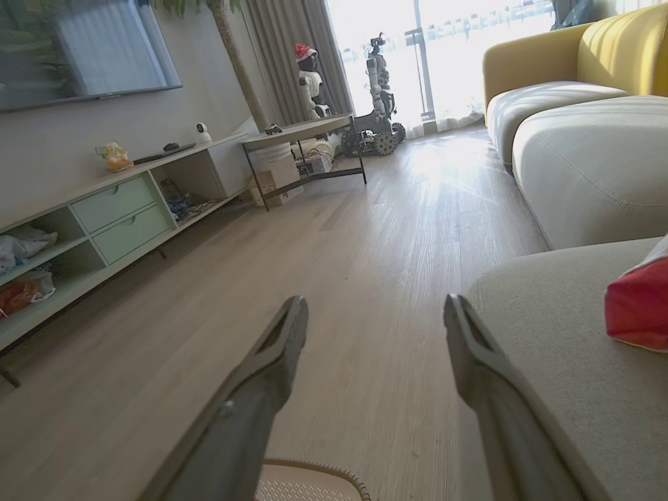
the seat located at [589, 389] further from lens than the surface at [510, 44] no
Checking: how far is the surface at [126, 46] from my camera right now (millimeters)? Estimated at 2168 millimeters.
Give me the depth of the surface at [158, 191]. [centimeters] Somewhere near 187.4 centimeters.
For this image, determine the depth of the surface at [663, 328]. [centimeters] Estimated at 24.7 centimeters.
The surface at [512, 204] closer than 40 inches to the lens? no
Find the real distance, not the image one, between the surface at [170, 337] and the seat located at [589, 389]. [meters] I'd say 1.302 meters.
